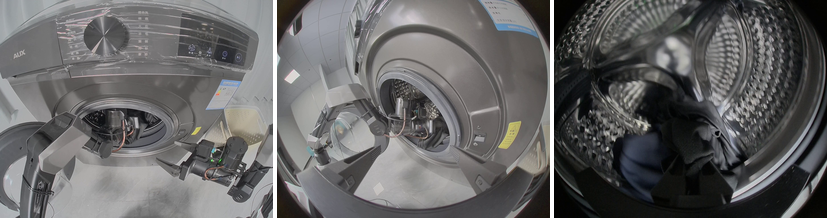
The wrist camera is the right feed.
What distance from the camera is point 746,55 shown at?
181 mm

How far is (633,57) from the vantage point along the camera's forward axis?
0.12 m
